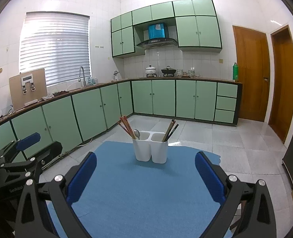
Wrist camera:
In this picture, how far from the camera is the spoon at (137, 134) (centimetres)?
Around 53.4 cm
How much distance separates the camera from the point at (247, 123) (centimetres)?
Around 180.0 cm
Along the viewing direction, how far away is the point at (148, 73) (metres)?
Around 2.364 m
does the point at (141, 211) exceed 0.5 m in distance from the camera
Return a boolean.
False
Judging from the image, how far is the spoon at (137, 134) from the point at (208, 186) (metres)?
Around 0.462 m
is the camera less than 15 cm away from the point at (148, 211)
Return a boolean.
False
